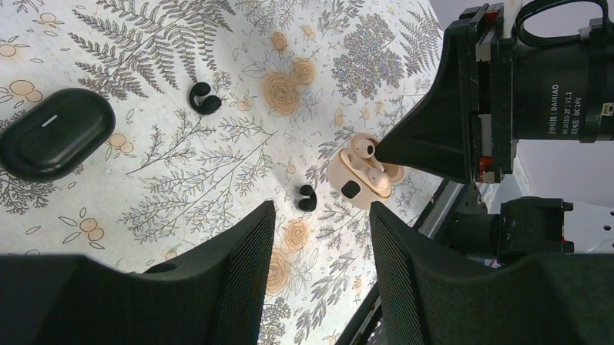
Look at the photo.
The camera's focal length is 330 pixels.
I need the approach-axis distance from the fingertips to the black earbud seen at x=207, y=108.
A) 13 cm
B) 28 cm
A) 13 cm
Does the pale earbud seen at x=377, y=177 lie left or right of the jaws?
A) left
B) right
B) right
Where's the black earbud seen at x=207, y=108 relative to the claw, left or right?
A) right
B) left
B) left
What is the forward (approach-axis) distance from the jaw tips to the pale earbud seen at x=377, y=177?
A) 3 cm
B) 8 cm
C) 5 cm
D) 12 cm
B) 8 cm
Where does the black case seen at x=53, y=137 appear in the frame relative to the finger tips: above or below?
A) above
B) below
A) above
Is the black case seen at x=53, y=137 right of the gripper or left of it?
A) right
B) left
B) left
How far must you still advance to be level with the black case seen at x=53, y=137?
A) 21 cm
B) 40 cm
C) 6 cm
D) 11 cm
C) 6 cm
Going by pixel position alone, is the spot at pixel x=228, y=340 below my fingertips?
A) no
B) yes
B) yes
